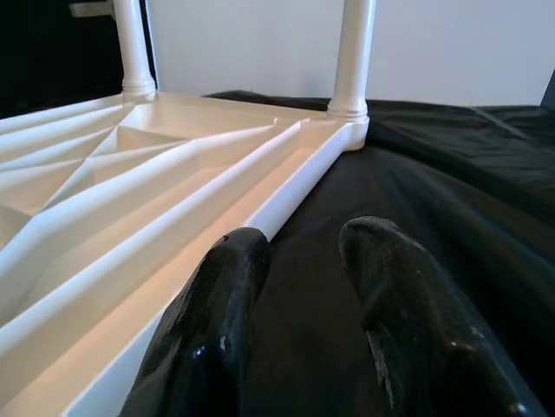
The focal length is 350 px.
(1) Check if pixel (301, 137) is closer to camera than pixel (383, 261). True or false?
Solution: false
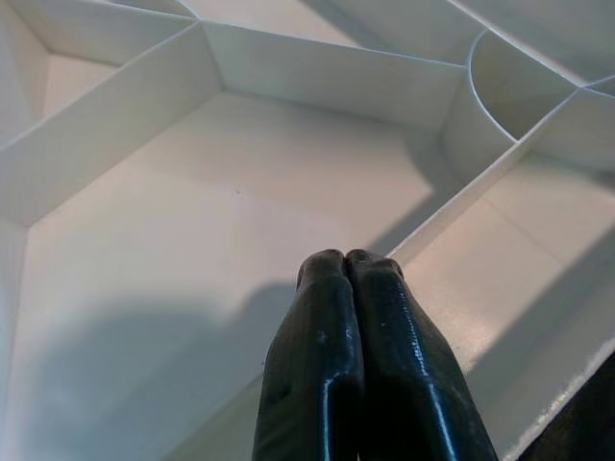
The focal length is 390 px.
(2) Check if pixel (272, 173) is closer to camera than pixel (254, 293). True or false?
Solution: false
